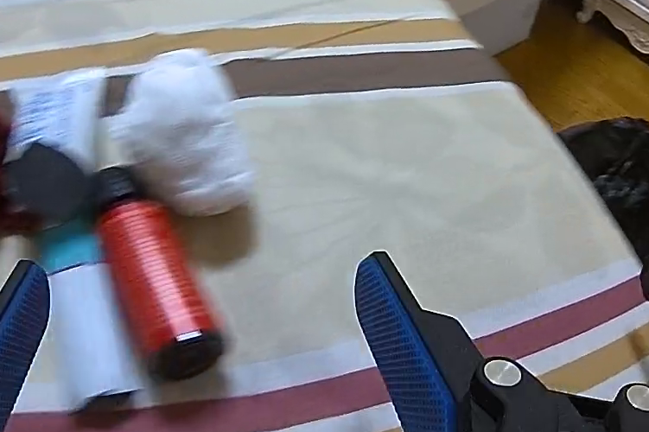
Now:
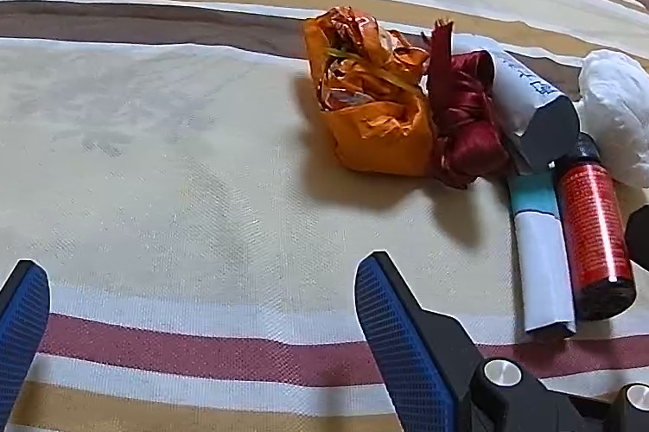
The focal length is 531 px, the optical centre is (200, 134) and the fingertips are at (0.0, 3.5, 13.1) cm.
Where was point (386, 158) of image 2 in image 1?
out of view
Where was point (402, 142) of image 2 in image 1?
out of view
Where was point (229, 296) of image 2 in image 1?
out of view
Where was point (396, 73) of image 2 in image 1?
out of view
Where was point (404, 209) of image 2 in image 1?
out of view
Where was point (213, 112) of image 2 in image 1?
out of view
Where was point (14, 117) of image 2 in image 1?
out of view
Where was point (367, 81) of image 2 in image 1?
out of view
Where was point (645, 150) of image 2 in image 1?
[188, 174]
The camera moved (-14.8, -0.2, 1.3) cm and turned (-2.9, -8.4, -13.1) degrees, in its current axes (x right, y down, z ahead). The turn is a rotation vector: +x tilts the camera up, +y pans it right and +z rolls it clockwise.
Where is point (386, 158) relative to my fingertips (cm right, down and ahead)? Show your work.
Match in image 1: out of view, so can't triangulate
Depth by eye ≈ 16.1 cm
Right of the camera ≈ 5.9 cm
Down from the camera ≈ 0.7 cm
From the fingertips = (right, down, depth) − fingertips = (5.9, 0.7, 16.1) − (0.0, 3.5, 13.1) = (5.9, -2.8, 3.0) cm
If I closed now, would that point be between the fingertips? no
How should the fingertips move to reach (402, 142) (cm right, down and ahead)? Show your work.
Match in image 1: out of view, so can't triangulate
Depth by eye ≈ 15.7 cm
Right of the camera ≈ 6.3 cm
Down from the camera ≈ 0.2 cm
From the fingertips = (right, down, depth) − fingertips = (6.3, 0.2, 15.7) − (0.0, 3.5, 13.1) = (6.3, -3.3, 2.6) cm
If I closed now, would that point be between the fingertips? no
